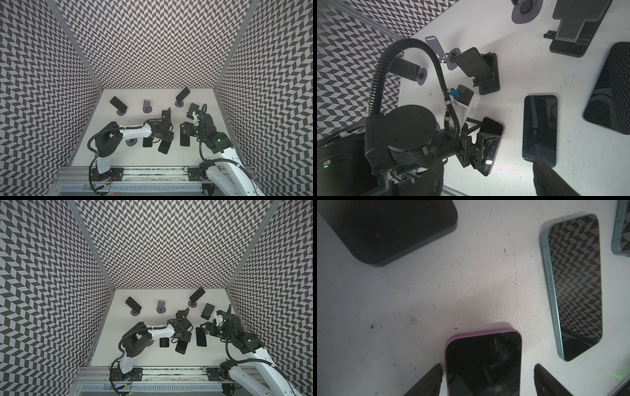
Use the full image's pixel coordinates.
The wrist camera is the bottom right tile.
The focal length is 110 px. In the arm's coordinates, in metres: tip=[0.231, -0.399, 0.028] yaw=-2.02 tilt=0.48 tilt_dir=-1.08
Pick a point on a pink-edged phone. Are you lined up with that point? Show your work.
Pink-edged phone: at (483, 363)
Where the gripper would land: (483, 367)
Error right in the image ≈ 0.001 m
Error up in the image ≈ 0.004 m
Image right, in the arm's axes = (cos(yaw), sin(yaw)) = (cos(-2.02), sin(-2.02)) = (-0.434, -0.901)
Image up, in the arm's axes = (-sin(yaw), cos(yaw)) = (0.901, -0.434)
Move = error right × image right + error up × image up = 0.001 × (-0.434, -0.901) + 0.004 × (0.901, -0.434) = (0.003, -0.003) m
Target = tip + move = (0.231, -0.399) + (0.003, -0.003) = (0.234, -0.402) m
Length of the move = √(0.003² + (-0.003)²) = 0.004 m
Lined up (within 0.02 m)? 0.004 < 0.02, so yes
